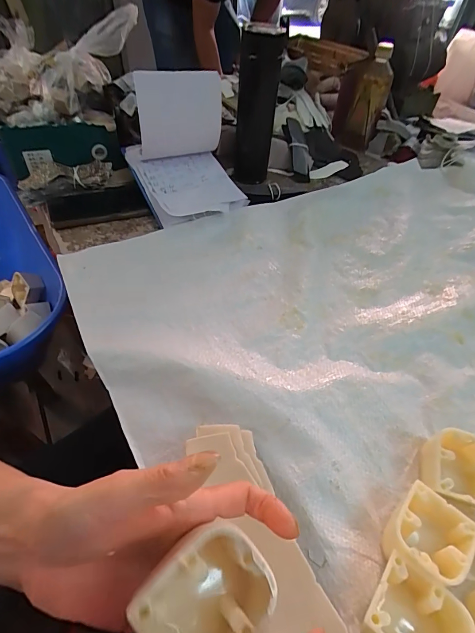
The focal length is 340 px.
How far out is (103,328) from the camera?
36.8 centimetres

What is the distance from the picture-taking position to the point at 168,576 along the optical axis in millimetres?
154

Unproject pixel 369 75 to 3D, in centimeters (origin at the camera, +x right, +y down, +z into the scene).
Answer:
(28.0, -51.3, 72.5)

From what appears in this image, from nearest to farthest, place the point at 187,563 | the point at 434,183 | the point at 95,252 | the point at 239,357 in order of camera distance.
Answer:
the point at 187,563 → the point at 239,357 → the point at 95,252 → the point at 434,183

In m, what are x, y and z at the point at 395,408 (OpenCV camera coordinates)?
(0.157, 0.091, 0.338)

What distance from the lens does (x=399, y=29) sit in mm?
801

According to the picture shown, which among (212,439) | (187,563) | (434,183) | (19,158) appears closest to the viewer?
(187,563)

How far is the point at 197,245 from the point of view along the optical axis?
49.6cm

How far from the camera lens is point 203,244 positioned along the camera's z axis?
0.499 m

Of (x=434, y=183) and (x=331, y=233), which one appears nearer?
(x=331, y=233)

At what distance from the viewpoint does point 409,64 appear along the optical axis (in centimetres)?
84.1

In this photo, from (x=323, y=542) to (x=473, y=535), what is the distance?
0.108 metres

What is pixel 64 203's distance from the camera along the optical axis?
565 millimetres

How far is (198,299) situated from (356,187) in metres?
0.419

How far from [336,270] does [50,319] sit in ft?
1.387

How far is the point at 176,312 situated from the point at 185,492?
263 mm

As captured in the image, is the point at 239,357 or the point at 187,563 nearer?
the point at 187,563

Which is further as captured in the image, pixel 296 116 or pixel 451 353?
pixel 296 116

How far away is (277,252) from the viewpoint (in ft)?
1.623

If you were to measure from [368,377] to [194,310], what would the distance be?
8.18 inches

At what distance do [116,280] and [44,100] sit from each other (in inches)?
13.58

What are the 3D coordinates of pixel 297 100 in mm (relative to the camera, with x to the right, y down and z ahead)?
(140, -509, 803)

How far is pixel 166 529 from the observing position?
184 mm
